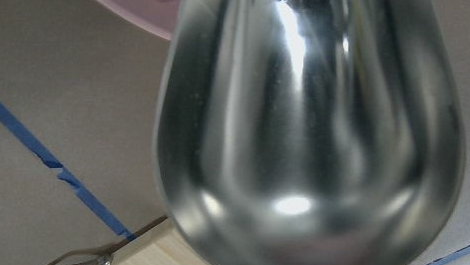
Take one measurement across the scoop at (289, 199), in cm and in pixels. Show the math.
Physical size ≈ 6.9 cm
Endpoints: (165, 199), (455, 199)
Size in pixels = 455 - 165 = 290 px
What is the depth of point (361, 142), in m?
0.096
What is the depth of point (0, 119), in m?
0.295
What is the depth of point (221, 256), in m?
0.107
